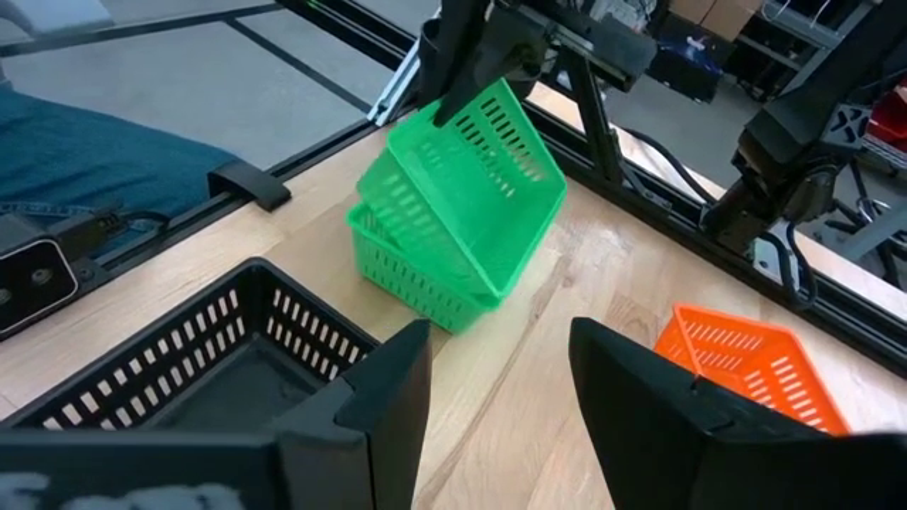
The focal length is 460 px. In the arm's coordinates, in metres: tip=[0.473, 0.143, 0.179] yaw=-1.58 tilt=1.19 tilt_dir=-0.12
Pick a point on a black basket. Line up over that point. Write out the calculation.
Black basket: pixel (244, 376)
Spot straight below the gripper: below the image
Error right in the image ≈ -0.088 m
Error up in the image ≈ 0.077 m
Image right, in the arm's axes = (cos(yaw), sin(yaw)) = (cos(-1.58), sin(-1.58)) = (-0.009, -1.000)
Image up, in the arm's axes = (-sin(yaw), cos(yaw)) = (1.000, -0.009)
Move = error right × image right + error up × image up = -0.088 × (-0.009, -1.000) + 0.077 × (1.000, -0.009) = (0.078, 0.087) m
New position = tip + move = (0.473, 0.143) + (0.078, 0.087) = (0.551, 0.230) m
Distance to move = √(0.078² + 0.087²) = 0.117 m
Lined up before moving (within 0.02 m)? 0.117 ≥ 0.02, so no
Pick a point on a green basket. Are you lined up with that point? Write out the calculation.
Green basket: pixel (461, 186)
Spot straight below the gripper: below the image
Error right in the image ≈ 0.028 m
Error up in the image ≈ 0.244 m
Image right, in the arm's axes = (cos(yaw), sin(yaw)) = (cos(-1.58), sin(-1.58)) = (-0.009, -1.000)
Image up, in the arm's axes = (-sin(yaw), cos(yaw)) = (1.000, -0.009)
Move = error right × image right + error up × image up = 0.028 × (-0.009, -1.000) + 0.244 × (1.000, -0.009) = (0.244, -0.030) m
New position = tip + move = (0.473, 0.143) + (0.244, -0.030) = (0.717, 0.113) m
Distance to move = √(0.244² + (-0.030)²) = 0.246 m
Lined up (within 0.02 m)? 0.246 ≥ 0.02, so no
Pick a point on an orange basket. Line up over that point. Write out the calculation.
Orange basket: pixel (739, 352)
Spot straight below the gripper: below the image
Error right in the image ≈ 0.262 m
Error up in the image ≈ 0.145 m
Image right, in the arm's axes = (cos(yaw), sin(yaw)) = (cos(-1.58), sin(-1.58)) = (-0.009, -1.000)
Image up, in the arm's axes = (-sin(yaw), cos(yaw)) = (1.000, -0.009)
Move = error right × image right + error up × image up = 0.262 × (-0.009, -1.000) + 0.145 × (1.000, -0.009) = (0.143, -0.263) m
New position = tip + move = (0.473, 0.143) + (0.143, -0.263) = (0.616, -0.120) m
Distance to move = √(0.143² + (-0.263)²) = 0.299 m
Lined up before moving (within 0.02 m)? 0.299 ≥ 0.02, so no
